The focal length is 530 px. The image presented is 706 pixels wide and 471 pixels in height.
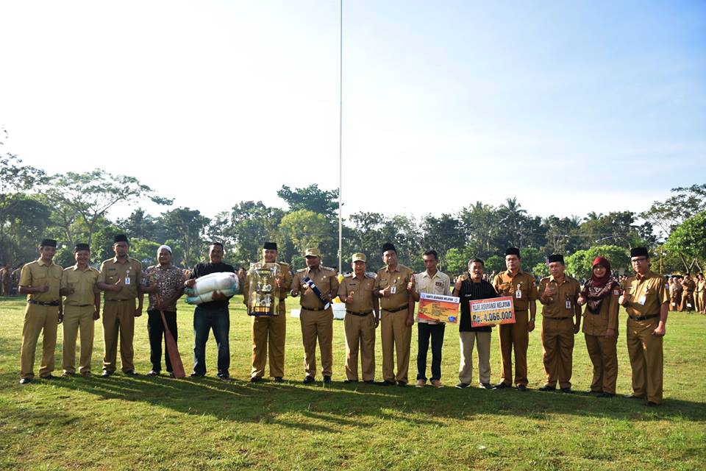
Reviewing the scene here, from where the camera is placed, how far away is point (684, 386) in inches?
340

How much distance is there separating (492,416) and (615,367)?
249cm

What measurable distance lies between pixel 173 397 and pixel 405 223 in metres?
66.3

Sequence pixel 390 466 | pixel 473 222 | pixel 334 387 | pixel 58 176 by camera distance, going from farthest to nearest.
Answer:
pixel 473 222
pixel 58 176
pixel 334 387
pixel 390 466

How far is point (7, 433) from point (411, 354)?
7859 mm

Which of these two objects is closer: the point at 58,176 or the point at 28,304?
the point at 28,304

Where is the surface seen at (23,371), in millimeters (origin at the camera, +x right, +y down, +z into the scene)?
(-5082, 2095, 8242)

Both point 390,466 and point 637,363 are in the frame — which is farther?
point 637,363

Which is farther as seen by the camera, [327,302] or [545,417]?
[327,302]

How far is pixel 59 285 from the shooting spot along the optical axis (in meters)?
8.73

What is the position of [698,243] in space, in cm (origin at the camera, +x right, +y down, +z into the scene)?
(1896, 46, 2931)

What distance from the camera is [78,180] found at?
173 ft

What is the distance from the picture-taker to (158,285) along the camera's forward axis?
902 centimetres

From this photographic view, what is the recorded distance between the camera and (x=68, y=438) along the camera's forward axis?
226 inches

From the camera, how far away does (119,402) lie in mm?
7191

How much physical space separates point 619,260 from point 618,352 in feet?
132

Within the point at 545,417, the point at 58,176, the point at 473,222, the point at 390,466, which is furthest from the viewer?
the point at 473,222

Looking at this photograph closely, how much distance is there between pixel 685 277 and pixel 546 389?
2601 centimetres

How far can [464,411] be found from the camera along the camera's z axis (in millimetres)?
6891

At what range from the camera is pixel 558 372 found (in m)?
8.25

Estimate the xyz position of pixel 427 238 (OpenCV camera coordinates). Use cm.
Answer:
(1027, 46, 7344)

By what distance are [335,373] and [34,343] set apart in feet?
16.1

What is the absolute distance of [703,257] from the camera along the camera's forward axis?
30062 mm
